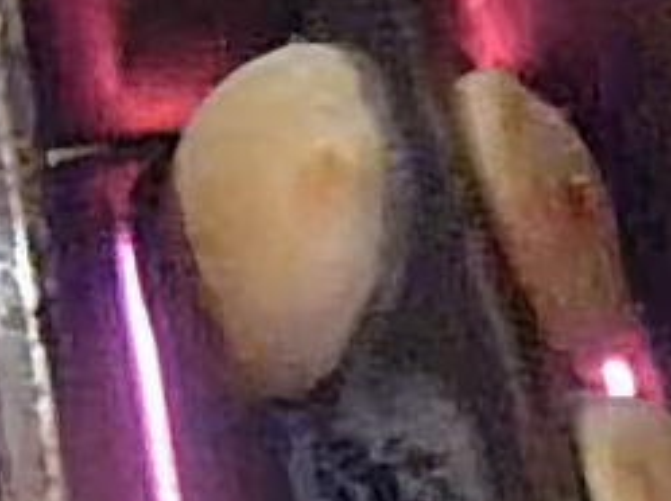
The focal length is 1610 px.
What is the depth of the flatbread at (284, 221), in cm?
61.6
